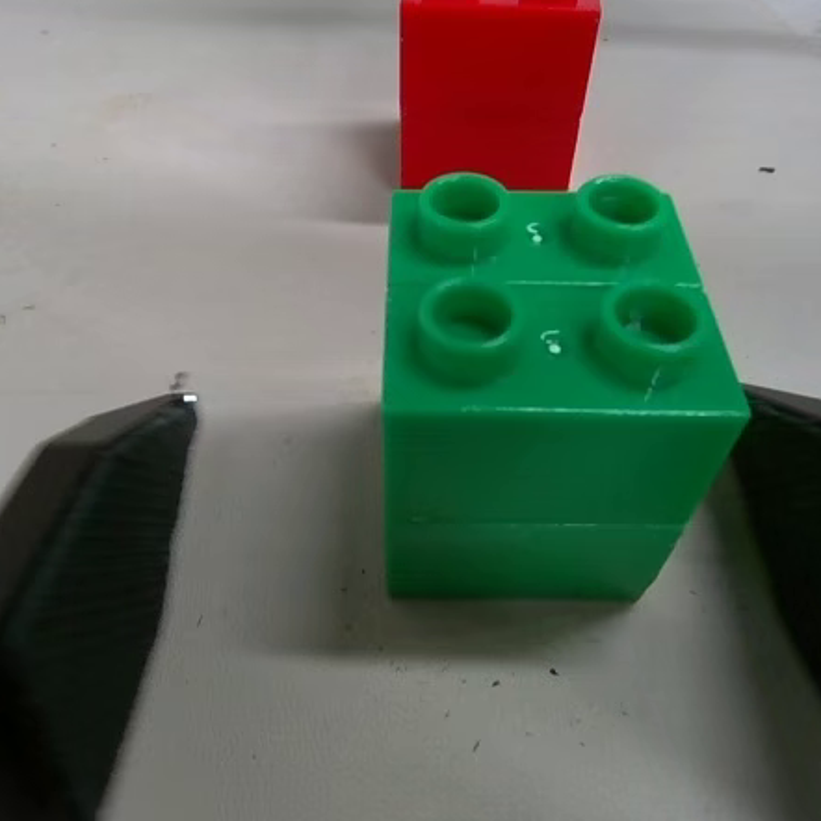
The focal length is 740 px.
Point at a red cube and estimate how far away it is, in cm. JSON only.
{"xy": [502, 60], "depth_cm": 11.8}
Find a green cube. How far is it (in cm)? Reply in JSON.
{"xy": [560, 403], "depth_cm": 6.6}
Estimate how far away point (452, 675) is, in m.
0.083
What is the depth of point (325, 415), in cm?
10.5
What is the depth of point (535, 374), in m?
0.069
